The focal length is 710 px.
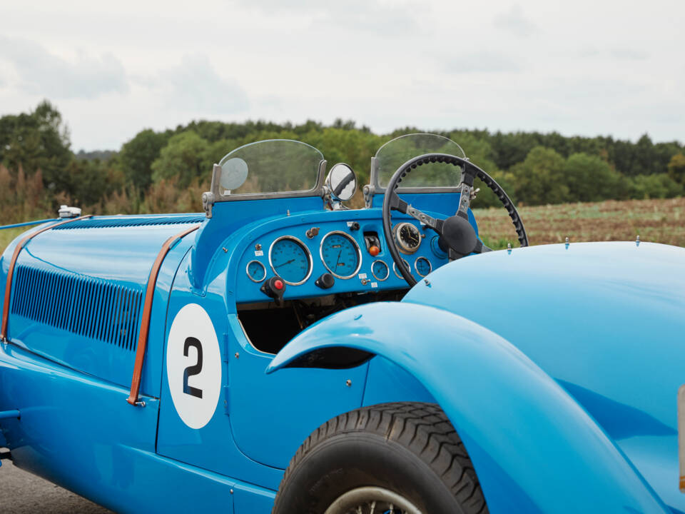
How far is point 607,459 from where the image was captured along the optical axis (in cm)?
151

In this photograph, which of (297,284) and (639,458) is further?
(297,284)

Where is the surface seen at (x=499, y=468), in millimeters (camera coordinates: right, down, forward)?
(333, 450, 1510)

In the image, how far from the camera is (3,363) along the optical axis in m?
3.70

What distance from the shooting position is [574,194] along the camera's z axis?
6341 cm

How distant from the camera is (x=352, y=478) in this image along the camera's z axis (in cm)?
171

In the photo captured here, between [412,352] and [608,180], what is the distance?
215 feet

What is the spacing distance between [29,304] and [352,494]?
276cm

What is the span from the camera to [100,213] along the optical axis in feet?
42.9

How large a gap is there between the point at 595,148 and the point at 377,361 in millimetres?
77011

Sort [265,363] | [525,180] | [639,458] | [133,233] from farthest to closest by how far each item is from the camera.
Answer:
[525,180]
[133,233]
[265,363]
[639,458]

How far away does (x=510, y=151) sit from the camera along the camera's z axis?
73.5 m

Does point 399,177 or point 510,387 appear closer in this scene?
point 510,387

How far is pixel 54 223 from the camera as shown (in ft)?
14.5

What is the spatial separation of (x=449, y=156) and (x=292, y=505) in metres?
2.02

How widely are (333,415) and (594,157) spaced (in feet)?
226

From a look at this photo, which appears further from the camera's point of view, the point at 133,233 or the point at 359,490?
the point at 133,233

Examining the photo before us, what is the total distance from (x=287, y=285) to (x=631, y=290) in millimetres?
1457

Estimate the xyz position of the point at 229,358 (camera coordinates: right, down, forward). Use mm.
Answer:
(-399, 356, 2502)

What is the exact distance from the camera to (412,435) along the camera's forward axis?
1643 millimetres

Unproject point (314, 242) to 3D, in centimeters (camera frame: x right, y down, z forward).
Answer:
(-12, -6, 307)

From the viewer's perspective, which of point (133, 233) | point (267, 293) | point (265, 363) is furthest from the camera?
point (133, 233)

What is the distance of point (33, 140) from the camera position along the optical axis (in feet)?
175
